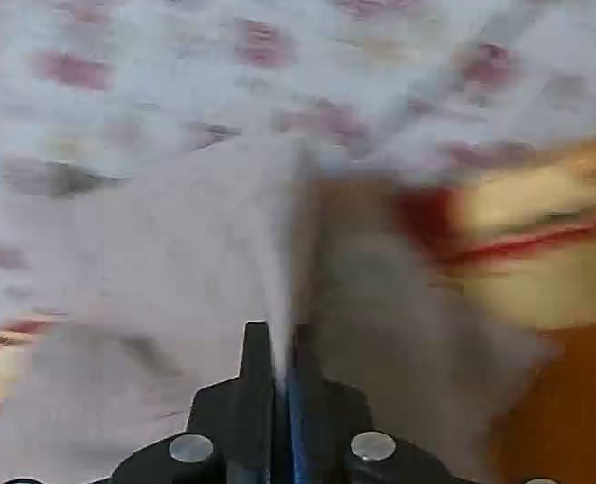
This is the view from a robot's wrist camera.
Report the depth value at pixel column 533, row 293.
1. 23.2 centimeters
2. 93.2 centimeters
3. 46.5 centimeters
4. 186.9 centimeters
1. 23.2 centimeters

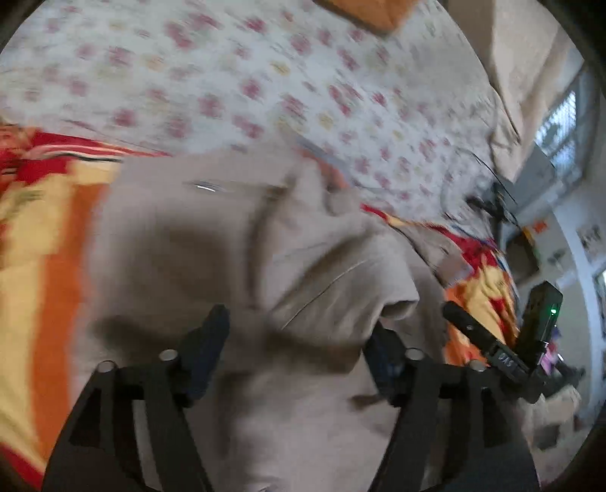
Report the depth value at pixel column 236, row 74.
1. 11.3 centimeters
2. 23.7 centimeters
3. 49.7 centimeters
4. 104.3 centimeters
2. 23.7 centimeters

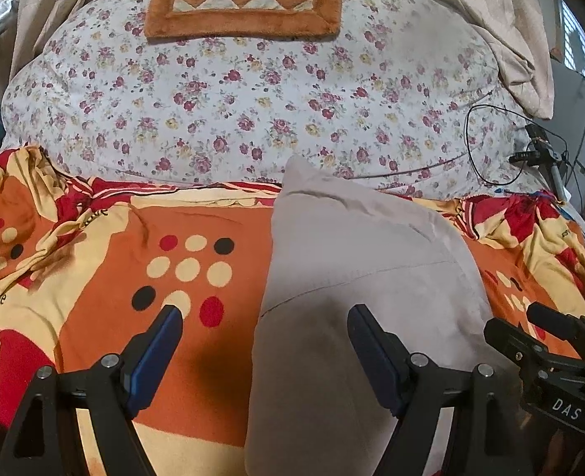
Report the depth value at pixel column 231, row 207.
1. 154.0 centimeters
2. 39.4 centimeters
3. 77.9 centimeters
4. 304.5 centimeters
2. 39.4 centimeters

